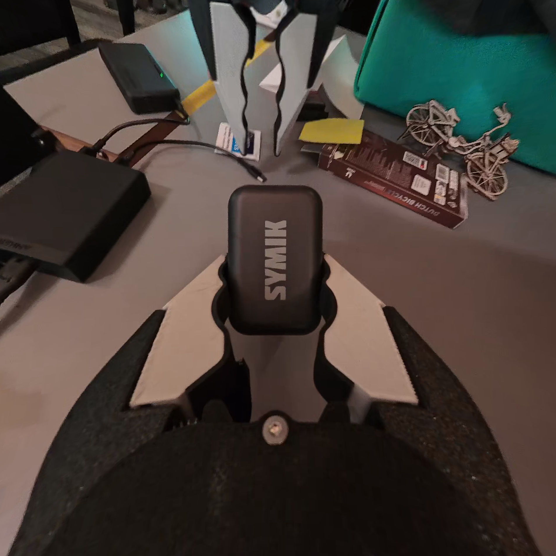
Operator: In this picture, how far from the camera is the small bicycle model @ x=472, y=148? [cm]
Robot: ~34.9 centimeters
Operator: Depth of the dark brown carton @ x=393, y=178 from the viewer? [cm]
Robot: ~27.9 centimeters
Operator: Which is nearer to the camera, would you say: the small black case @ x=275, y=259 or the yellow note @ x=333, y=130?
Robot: the small black case
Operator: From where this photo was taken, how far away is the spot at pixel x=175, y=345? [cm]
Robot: ~7.6 centimeters
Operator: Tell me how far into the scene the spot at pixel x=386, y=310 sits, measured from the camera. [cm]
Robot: ~9.1 centimeters
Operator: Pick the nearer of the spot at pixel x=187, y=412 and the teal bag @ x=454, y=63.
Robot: the spot at pixel x=187, y=412
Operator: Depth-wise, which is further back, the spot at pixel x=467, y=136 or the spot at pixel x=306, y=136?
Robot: the spot at pixel x=467, y=136
